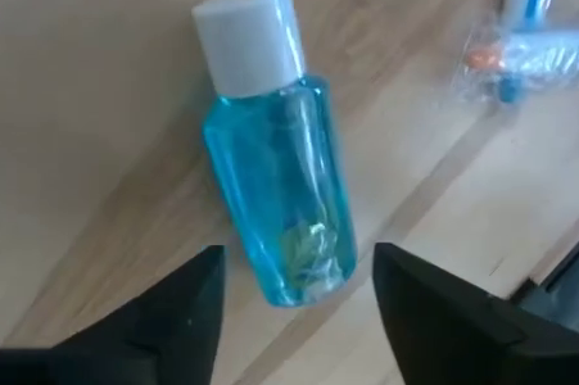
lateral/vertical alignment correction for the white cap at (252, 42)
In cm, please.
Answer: 1.3 cm to the left / 5.3 cm up
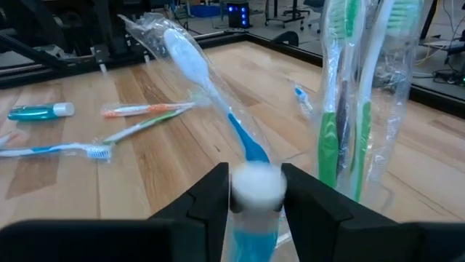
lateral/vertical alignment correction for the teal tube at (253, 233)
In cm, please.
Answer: 0.2 cm to the left / 1.6 cm down
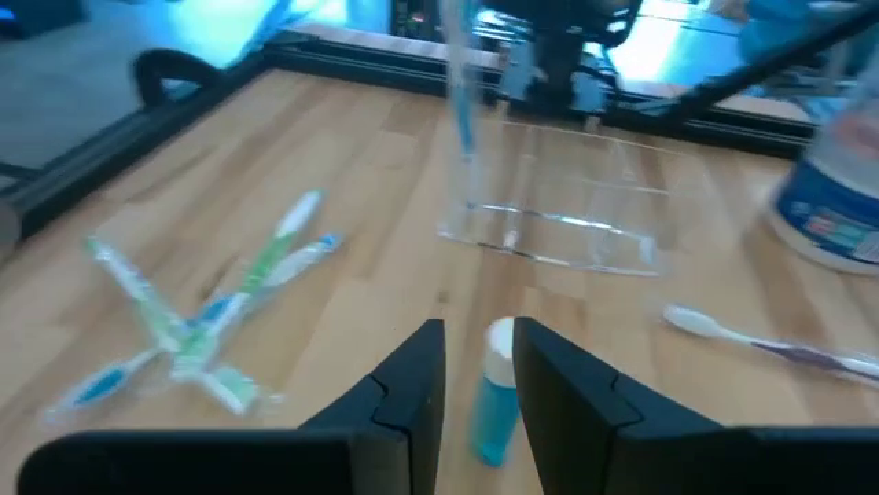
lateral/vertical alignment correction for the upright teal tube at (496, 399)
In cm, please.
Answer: 1.3 cm to the right / 7.2 cm down
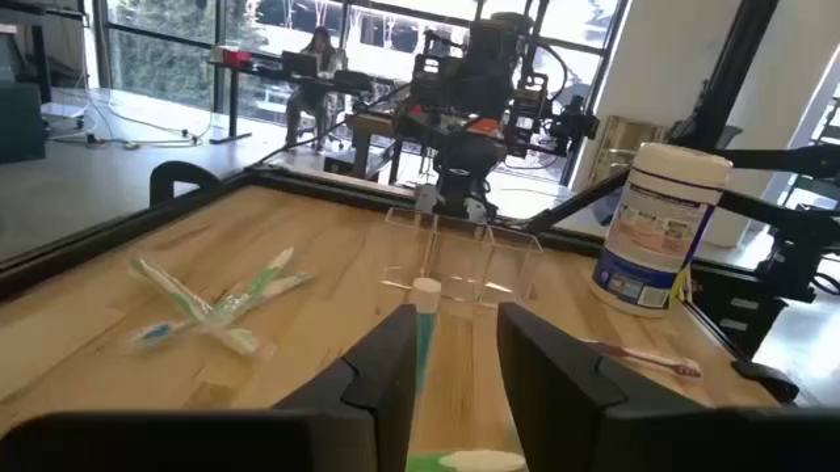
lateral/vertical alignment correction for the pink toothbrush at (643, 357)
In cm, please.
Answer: 22.2 cm to the right / 21.3 cm down
